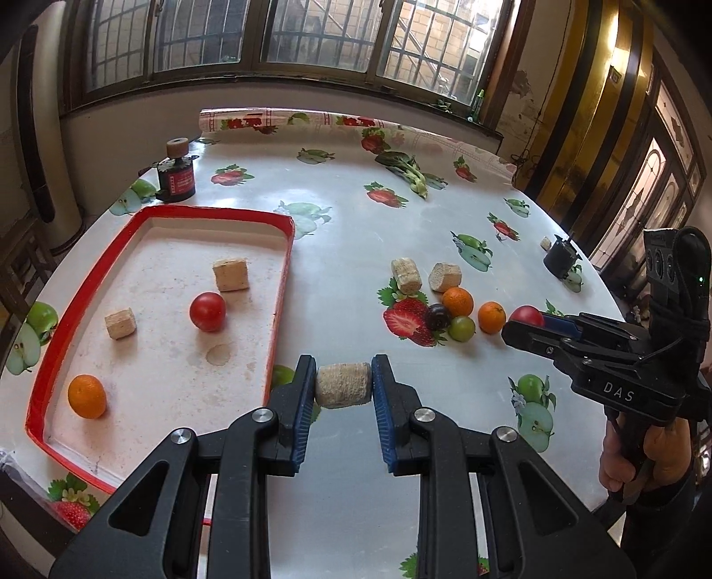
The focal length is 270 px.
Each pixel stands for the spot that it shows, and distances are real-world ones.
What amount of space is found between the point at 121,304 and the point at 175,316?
2.74 inches

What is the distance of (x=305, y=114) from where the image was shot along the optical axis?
0.49 metres

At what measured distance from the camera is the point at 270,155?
1.650ft

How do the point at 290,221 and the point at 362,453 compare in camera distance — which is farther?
the point at 290,221

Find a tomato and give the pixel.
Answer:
(207, 311)

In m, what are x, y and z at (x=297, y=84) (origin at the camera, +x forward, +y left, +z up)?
(1.034, 0.217, 1.002)

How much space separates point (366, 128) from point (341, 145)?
78mm

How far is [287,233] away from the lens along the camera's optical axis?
0.31 meters

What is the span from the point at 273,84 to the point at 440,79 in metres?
0.94

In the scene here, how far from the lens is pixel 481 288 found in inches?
13.12

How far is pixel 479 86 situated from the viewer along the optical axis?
3.435 ft

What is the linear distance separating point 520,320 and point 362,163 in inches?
19.46

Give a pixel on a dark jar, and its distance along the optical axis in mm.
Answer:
(177,176), 318 mm

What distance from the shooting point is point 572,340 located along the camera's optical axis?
123 millimetres

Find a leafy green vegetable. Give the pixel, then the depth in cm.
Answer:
(407, 172), 52.7 cm

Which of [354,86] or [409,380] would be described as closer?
[409,380]

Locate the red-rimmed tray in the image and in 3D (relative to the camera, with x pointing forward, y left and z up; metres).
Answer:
(252,319), at (0.235, 0.080, -0.024)

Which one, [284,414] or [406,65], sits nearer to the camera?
[284,414]

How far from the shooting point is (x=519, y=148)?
119.6 cm

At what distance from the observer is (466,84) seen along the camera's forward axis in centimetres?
114.7

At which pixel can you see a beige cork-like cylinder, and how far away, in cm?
[343, 384], 11.7 cm

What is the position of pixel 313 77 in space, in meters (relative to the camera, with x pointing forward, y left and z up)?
(1.072, 0.147, 1.088)
